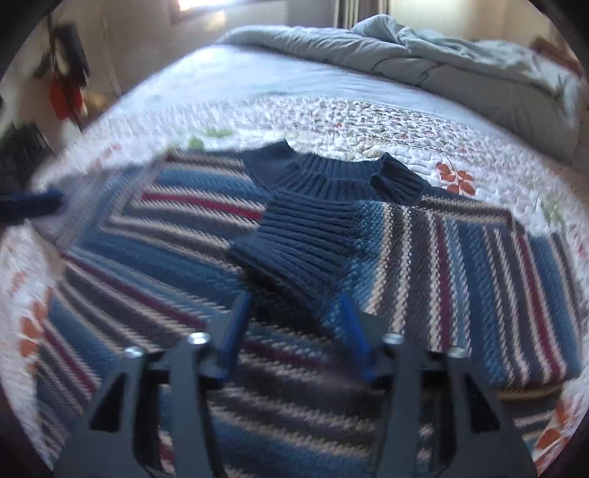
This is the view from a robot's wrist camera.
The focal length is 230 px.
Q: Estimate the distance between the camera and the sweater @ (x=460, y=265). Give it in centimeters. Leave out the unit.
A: 13.1
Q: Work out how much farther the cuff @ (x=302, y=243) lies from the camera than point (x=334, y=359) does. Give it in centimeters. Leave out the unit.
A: 3.5
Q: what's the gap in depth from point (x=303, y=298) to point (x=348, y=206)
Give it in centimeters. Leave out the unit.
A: 3.8
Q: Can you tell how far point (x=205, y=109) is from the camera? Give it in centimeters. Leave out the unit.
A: 35.3
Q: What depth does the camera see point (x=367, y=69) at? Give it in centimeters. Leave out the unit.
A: 50.0
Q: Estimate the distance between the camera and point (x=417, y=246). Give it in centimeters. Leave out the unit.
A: 14.2
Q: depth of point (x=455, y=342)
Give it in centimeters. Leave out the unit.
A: 10.2
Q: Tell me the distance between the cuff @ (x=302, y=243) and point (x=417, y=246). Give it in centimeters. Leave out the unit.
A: 8.1
